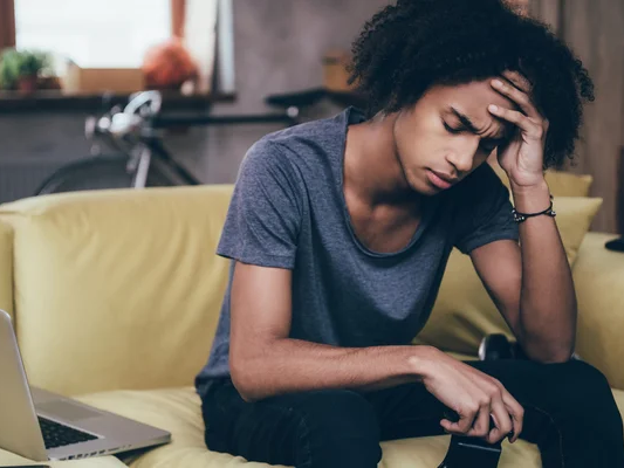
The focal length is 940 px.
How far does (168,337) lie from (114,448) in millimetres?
444

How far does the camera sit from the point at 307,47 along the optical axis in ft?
14.6

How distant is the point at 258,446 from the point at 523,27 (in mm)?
751

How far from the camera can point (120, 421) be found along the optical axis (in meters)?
1.58

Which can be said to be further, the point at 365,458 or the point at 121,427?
the point at 121,427

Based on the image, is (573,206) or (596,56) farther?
(596,56)

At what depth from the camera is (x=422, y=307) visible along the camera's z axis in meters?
1.58

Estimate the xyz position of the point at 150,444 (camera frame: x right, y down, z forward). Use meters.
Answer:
(-0.26, 0.34, 1.51)

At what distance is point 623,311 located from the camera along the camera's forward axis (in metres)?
1.79

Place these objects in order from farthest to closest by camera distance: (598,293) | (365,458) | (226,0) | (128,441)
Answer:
(226,0) > (598,293) > (128,441) > (365,458)

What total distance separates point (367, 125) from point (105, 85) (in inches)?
111

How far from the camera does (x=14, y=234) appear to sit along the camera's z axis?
181cm

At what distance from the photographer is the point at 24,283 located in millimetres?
1791

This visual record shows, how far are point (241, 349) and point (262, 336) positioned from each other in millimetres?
40

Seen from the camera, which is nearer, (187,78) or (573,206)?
(573,206)

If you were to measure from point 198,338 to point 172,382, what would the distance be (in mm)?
101

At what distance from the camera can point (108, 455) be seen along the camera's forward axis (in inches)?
56.4

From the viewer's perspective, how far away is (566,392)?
4.72 feet

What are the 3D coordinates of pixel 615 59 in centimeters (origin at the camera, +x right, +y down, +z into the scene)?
(101, -58, 311)

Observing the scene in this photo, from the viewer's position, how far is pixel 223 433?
147 centimetres

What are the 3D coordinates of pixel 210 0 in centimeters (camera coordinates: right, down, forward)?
(-47, -107, 431)

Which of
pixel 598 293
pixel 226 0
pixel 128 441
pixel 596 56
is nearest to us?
pixel 128 441

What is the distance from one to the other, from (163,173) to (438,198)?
8.84 feet
